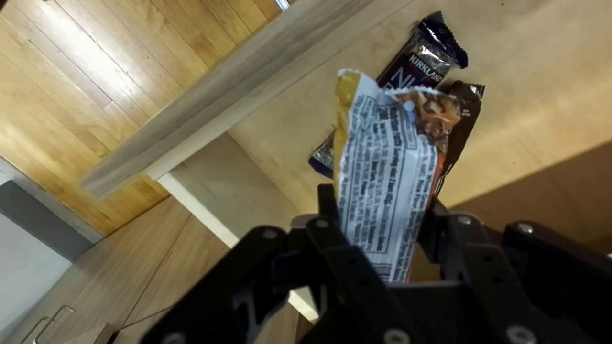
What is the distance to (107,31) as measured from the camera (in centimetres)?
109.3

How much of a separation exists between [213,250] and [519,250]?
577 mm

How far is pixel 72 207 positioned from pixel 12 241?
0.244 metres

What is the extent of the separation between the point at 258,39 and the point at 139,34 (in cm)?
109.7

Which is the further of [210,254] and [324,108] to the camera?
[210,254]

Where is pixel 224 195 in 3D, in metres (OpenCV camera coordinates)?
(-0.071, 0.020, 0.293)

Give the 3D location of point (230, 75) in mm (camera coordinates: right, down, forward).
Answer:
(-40, -50, 181)

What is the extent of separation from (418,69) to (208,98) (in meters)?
0.155

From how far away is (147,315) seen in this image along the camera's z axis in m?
0.593

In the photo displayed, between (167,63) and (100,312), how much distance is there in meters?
0.738

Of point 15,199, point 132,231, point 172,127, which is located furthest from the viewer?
point 15,199

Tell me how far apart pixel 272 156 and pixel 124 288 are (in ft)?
2.125

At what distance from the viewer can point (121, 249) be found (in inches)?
43.82

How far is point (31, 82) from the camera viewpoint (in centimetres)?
124.5

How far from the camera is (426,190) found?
0.135 metres

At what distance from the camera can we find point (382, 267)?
15.6 cm

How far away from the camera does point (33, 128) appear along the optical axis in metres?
1.358

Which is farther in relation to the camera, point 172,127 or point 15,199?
point 15,199

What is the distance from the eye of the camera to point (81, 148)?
1.366m

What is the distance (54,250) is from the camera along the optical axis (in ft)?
5.118

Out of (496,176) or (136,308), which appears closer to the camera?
(496,176)

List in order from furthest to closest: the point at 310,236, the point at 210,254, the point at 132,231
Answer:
the point at 132,231 > the point at 210,254 > the point at 310,236

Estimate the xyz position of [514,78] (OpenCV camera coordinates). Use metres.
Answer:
(0.156, -0.071, 0.266)
